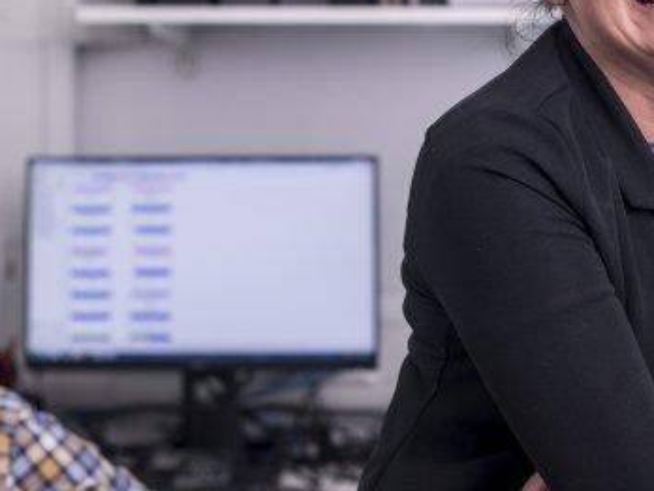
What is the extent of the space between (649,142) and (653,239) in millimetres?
119

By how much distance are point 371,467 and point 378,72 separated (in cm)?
155

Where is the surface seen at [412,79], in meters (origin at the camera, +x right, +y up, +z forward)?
(0.15, 0.29, 2.75)

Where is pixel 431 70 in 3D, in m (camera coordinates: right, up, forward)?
(0.18, 0.31, 2.75)

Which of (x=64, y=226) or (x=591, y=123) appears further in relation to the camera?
(x=64, y=226)

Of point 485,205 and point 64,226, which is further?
point 64,226

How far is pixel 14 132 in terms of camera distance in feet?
9.09

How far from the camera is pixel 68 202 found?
2.59 meters

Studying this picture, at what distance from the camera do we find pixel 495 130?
1173 millimetres

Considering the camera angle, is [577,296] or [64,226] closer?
[577,296]

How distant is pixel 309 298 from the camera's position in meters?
2.55

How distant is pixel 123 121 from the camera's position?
282 centimetres

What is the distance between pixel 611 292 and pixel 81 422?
1.68m

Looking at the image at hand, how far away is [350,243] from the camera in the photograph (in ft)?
8.37

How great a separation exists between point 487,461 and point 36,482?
2.38 feet

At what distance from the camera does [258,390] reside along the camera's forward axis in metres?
2.74

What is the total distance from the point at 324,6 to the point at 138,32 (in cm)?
40

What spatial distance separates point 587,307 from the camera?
3.70 ft

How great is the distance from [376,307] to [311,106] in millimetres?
436

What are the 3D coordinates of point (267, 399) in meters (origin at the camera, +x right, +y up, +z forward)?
(-0.10, -0.27, 2.75)

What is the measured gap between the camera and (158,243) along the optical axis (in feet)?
8.43
